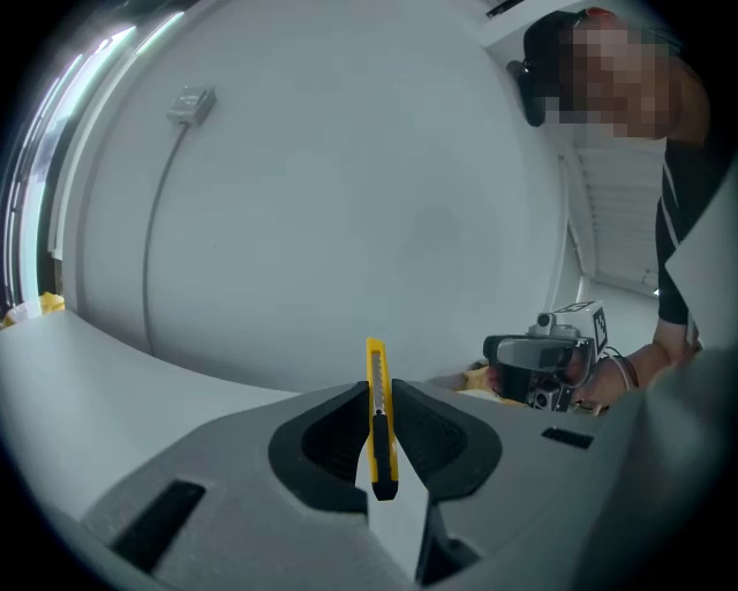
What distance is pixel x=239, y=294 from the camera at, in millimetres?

roughly 309 mm

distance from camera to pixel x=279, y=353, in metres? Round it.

roughly 0.37 m

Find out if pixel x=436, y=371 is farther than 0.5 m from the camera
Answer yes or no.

yes

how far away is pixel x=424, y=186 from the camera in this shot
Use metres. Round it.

roughly 0.41 m

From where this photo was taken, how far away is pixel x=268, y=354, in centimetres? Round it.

roughly 36 cm

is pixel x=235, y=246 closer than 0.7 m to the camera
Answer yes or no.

yes

